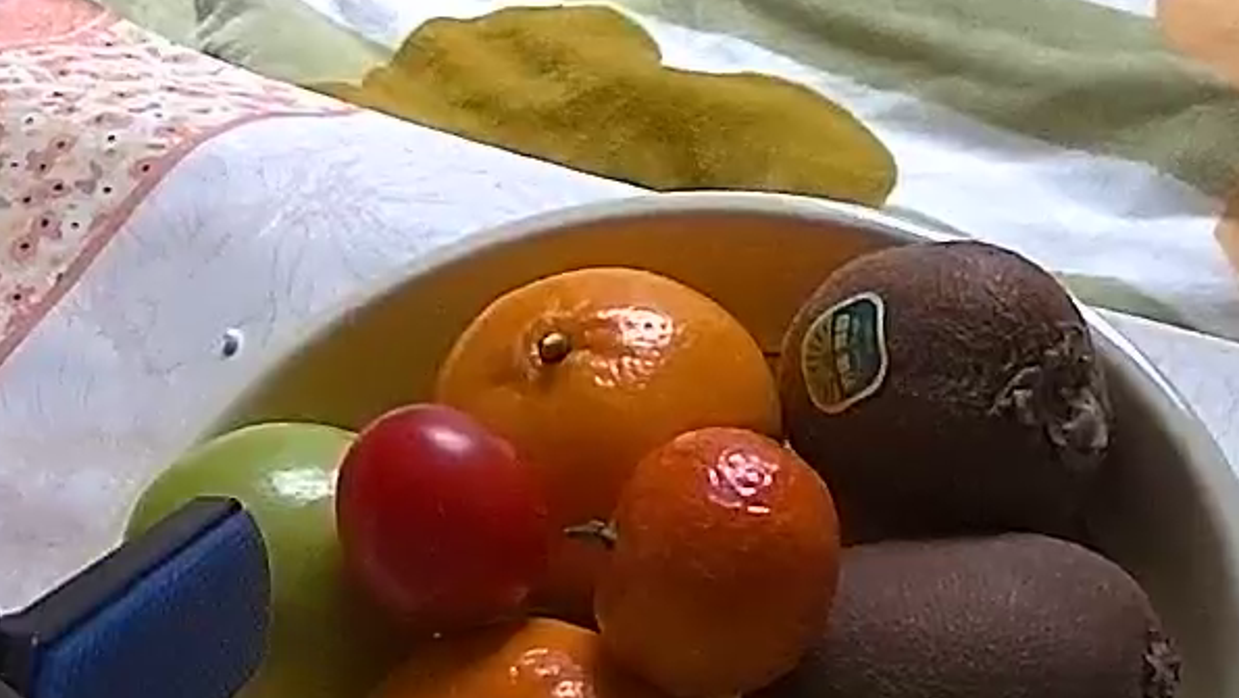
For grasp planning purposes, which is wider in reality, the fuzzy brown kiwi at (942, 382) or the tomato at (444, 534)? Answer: the fuzzy brown kiwi
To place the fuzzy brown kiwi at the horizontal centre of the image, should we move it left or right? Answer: left
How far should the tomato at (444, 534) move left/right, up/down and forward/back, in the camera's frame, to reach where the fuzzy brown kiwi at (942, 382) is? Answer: 73 millimeters to the right / 20 millimeters up / 19 millimeters forward
